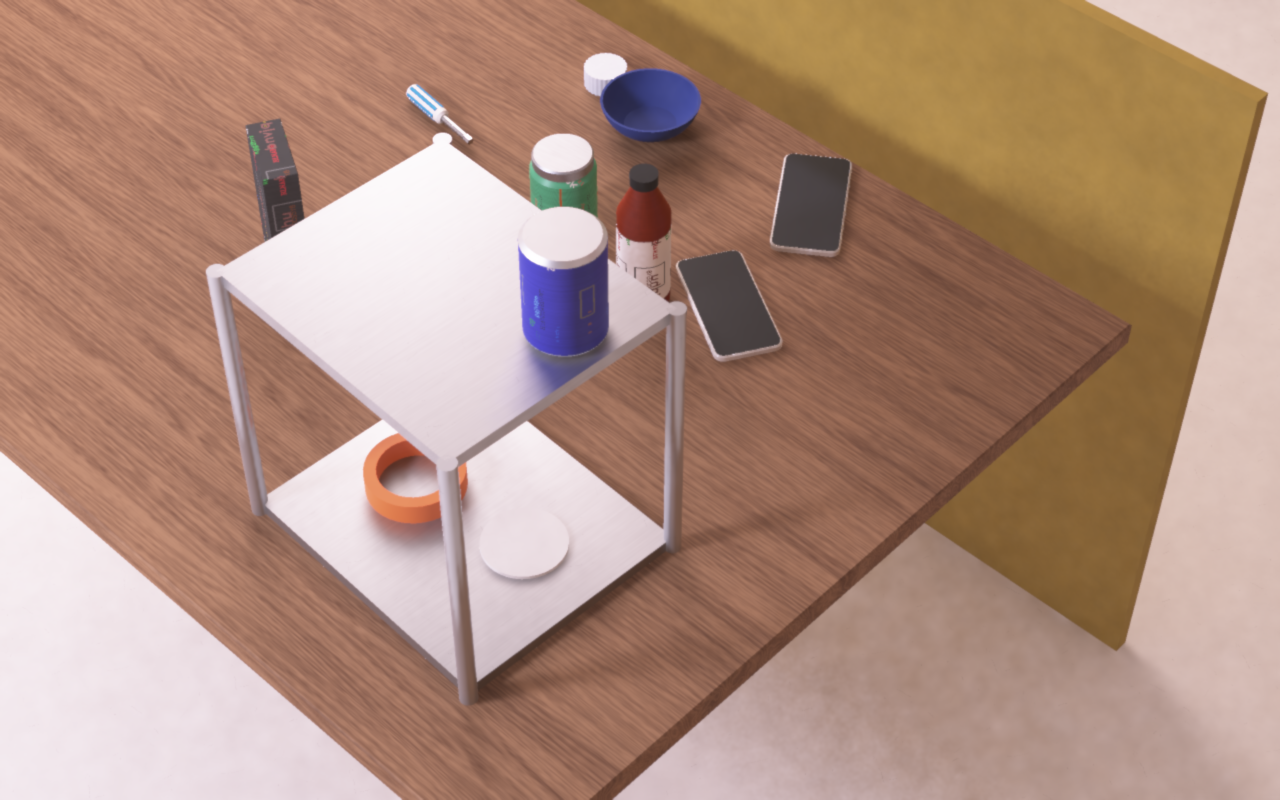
the phone @ column 811, row 205 depth (from camera)	249 centimeters.
the jar @ column 564, row 174 depth (from camera)	237 centimeters.
pixel column 558, row 243 depth from viewpoint	182 centimeters.
